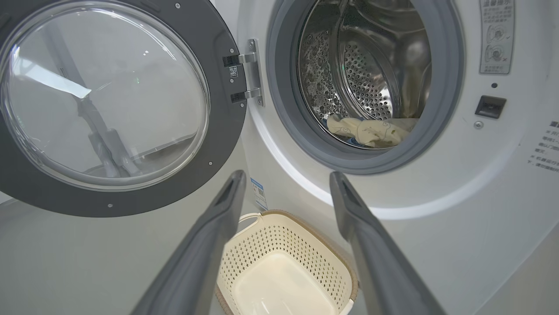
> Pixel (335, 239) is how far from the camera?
455mm
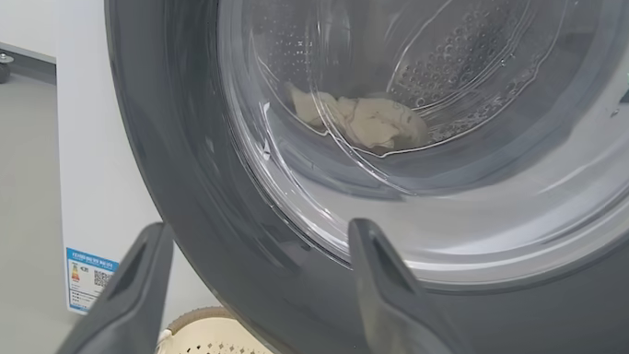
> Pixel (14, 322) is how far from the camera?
492mm
